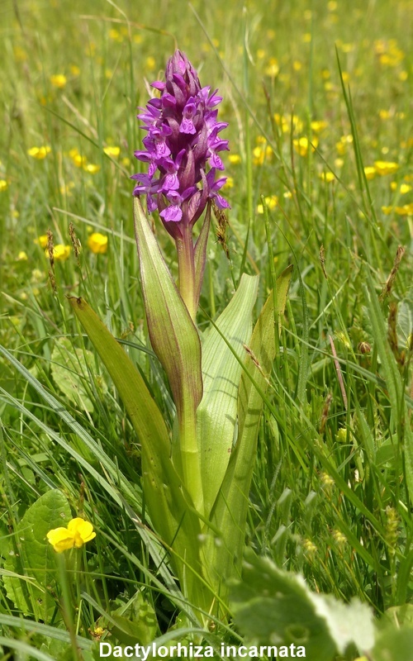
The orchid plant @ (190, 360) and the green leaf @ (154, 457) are 1.9 inches apart.
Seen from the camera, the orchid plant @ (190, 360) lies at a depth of 18.1 inches.
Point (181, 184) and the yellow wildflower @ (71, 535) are 6.9 inches apart.
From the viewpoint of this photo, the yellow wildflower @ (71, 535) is 16.9 inches away.
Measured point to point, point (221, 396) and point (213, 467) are 1.4 inches apart.
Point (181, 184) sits 18.6 inches from the camera.
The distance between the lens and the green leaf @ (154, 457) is 17.9 inches.
